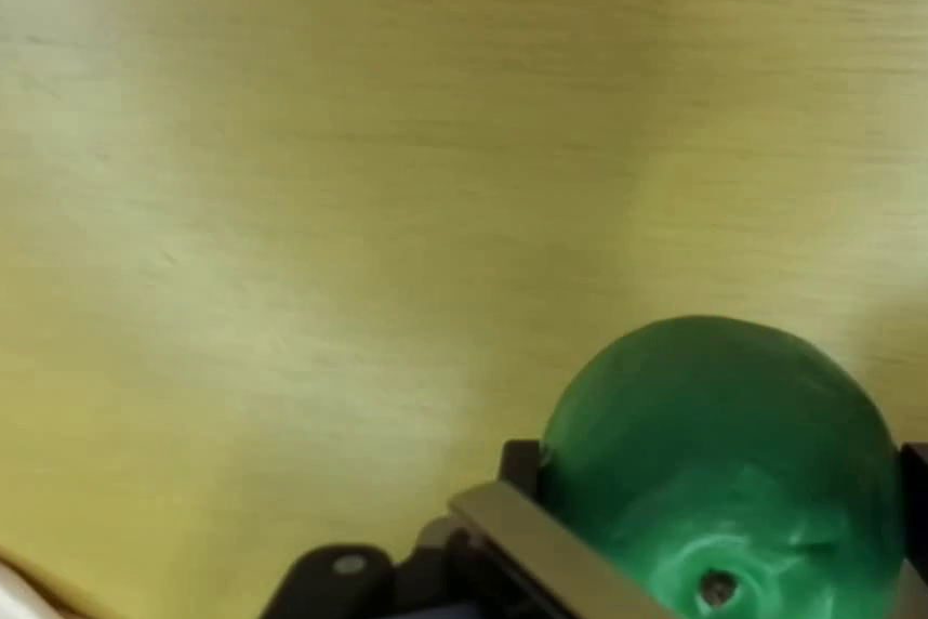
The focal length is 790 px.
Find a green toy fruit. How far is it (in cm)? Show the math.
Location: (711, 429)
Edges: (593, 358), (892, 600)
Size in the image = sqrt((892 - 593)^2 + (600 - 358)^2) = 385 px
Actual size: about 6.9 cm
Distance from the camera = focal length * actual size / size in the image = 790 * 6.9 / 385 = 14.2 cm
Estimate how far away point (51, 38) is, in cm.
26.4
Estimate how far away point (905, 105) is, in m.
0.249
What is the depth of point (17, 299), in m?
0.320
